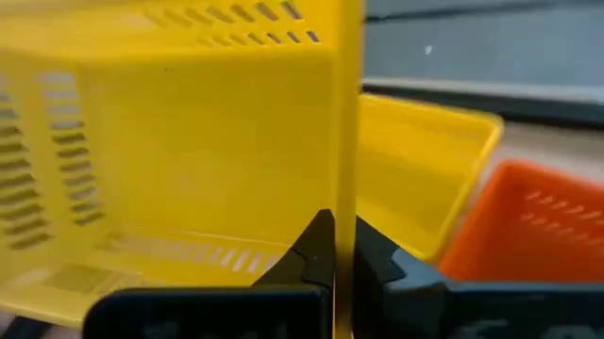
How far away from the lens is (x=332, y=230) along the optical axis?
0.285 ft

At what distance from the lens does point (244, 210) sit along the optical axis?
7.31 inches

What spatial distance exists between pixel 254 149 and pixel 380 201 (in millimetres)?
153

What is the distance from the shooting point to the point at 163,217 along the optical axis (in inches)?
8.10

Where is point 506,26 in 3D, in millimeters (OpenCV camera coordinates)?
(913, -665, 1393)

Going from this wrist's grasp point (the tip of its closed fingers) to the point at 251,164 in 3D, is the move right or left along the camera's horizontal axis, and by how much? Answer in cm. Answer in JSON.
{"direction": "left", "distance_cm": 4.2}

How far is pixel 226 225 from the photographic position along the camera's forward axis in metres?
0.193

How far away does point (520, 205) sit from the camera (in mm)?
213

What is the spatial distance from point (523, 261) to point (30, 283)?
31.4cm

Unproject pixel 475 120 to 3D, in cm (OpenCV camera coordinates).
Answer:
(12.3, -3.8, 22.4)

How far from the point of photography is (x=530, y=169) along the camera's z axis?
18.5cm

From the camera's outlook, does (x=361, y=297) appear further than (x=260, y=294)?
Yes

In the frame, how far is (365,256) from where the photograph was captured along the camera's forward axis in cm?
7.2

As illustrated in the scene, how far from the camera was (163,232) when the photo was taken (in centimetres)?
20.9

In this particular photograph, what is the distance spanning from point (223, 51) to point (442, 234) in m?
0.163

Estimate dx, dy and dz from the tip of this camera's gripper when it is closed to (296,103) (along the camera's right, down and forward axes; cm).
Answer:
(-1.6, -5.4, 5.1)

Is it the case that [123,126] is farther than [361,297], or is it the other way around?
[123,126]

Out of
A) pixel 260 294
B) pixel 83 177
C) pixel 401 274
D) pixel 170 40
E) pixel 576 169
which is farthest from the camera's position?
pixel 576 169

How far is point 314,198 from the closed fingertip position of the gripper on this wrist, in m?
0.061

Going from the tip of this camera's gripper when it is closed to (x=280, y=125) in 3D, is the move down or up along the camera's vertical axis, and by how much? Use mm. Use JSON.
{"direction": "up", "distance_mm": 43}

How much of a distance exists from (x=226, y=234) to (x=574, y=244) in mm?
227

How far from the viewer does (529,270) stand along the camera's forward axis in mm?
208

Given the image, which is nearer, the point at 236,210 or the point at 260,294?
the point at 260,294

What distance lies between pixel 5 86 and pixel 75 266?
11.4 cm

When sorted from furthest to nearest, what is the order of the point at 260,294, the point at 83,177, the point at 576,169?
the point at 576,169 > the point at 83,177 > the point at 260,294

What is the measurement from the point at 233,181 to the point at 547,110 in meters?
0.266

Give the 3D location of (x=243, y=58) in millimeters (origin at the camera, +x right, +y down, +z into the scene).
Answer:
(-33, -60, 162)
